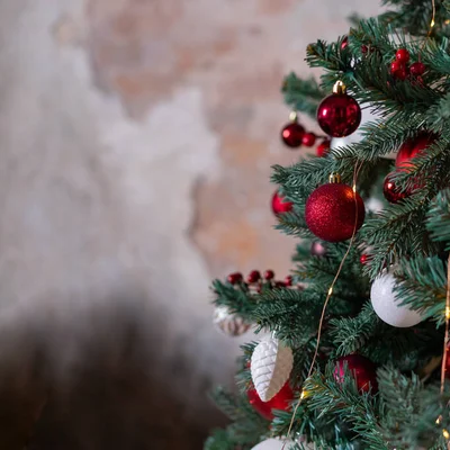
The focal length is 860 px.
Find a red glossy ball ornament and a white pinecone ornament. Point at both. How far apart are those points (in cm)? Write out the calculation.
Red glossy ball ornament: pixel (334, 212), depth ≈ 92.3 cm
White pinecone ornament: pixel (270, 367), depth ≈ 96.4 cm
Offset in the image plane ≈ 18.8 cm
Depth offset = 96.4 - 92.3 = 4.1 cm
Straight-line distance = √(offset in the image plane² + depth offset²) = √(18.8² + 4.1²) = 19.2 cm
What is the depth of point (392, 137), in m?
0.923
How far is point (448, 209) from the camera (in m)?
0.813
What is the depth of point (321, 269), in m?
1.062
